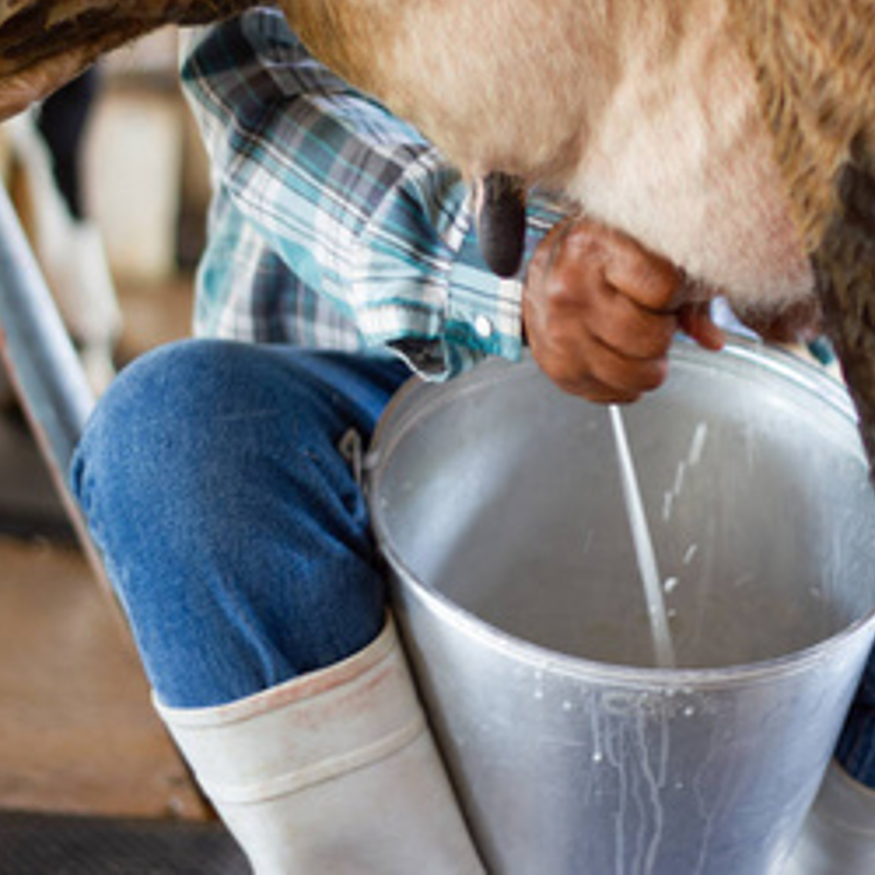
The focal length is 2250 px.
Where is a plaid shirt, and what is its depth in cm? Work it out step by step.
Position in the image: (334, 215)
Edge pixels: (187, 36), (474, 362)
Span in pixels = √((474 - 187)² + (362 - 36)²) = 434 px
True span ≈ 26.8 cm
Depth = focal length · true span / span in pixels = 2250 · 26.8 / 434 = 138.9 cm
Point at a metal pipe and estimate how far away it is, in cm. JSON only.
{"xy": [19, 313], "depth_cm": 147.1}
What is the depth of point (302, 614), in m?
1.321
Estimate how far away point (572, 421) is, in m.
1.506
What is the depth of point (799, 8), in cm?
100.4
